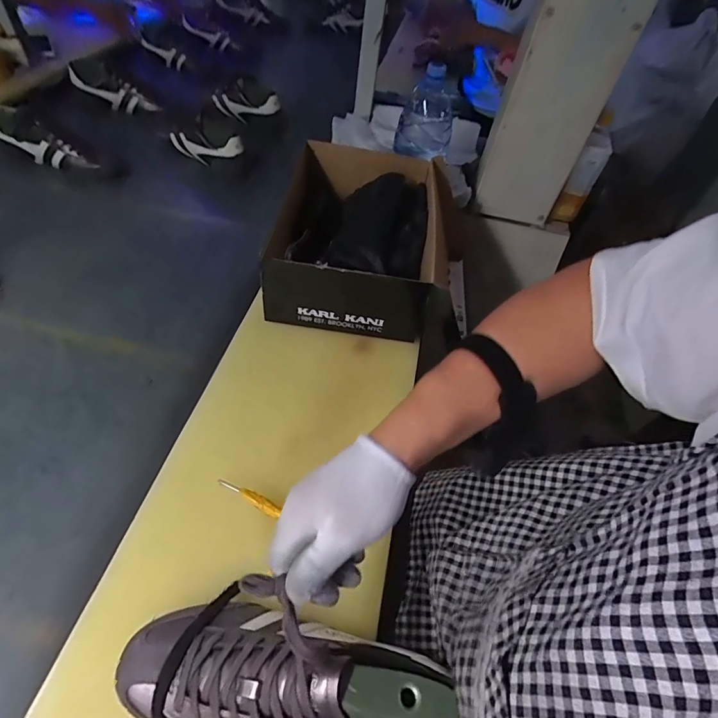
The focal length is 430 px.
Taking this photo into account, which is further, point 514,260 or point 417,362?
point 514,260

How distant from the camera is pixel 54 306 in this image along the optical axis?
711 millimetres

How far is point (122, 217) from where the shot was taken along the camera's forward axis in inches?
32.44

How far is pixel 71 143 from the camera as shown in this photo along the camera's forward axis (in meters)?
0.95

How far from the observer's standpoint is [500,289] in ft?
3.53

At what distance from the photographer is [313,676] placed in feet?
0.96

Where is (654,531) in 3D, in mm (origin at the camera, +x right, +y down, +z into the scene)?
(159, 93, 229)

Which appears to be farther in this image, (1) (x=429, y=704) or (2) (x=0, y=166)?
(2) (x=0, y=166)

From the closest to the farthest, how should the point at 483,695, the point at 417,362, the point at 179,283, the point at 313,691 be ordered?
1. the point at 483,695
2. the point at 313,691
3. the point at 417,362
4. the point at 179,283

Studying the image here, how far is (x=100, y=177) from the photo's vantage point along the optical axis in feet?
3.06

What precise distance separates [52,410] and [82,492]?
0.14 metres

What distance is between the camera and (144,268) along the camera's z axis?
2.544ft

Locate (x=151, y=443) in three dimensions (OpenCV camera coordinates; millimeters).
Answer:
(-272, 112, 558)

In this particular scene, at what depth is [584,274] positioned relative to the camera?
35.5 centimetres

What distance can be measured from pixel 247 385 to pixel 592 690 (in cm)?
50.9

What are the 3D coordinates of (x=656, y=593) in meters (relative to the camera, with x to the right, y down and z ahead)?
(0.141, 0.112, 0.202)

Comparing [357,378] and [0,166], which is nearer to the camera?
[357,378]

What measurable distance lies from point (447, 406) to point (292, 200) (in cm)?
61.4

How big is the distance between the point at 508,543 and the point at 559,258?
33.50 inches

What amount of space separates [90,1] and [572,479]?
198.1 centimetres

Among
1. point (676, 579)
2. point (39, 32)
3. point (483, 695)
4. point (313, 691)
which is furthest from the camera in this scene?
point (39, 32)

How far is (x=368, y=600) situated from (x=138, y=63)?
1.81 metres

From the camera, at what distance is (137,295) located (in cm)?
75.1
